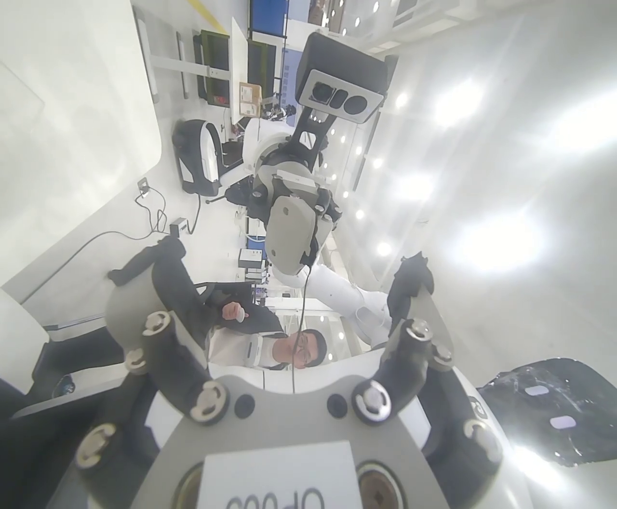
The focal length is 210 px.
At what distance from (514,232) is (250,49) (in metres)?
4.234

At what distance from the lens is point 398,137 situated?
4827 mm

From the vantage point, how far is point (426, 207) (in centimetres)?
430.4

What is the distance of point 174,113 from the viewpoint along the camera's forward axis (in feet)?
6.317

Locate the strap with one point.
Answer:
(301,327)

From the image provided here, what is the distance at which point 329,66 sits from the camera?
5.91 inches

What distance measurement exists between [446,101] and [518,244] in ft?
9.289

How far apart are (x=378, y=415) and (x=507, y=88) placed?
5.217 metres

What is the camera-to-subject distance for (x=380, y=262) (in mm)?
5195

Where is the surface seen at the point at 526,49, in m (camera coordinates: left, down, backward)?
(-3.333, -2.948, -3.121)

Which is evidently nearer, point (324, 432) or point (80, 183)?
point (324, 432)

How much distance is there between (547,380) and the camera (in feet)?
1.439

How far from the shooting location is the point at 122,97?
1.134 feet

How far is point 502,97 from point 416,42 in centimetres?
242.5

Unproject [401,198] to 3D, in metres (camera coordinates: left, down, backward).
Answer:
(-2.304, -1.190, -4.734)

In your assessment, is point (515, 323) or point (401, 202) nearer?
point (515, 323)

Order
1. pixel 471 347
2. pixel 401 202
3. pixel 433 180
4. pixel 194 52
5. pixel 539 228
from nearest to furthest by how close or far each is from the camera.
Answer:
pixel 194 52 → pixel 539 228 → pixel 471 347 → pixel 433 180 → pixel 401 202

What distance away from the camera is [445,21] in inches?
148.15
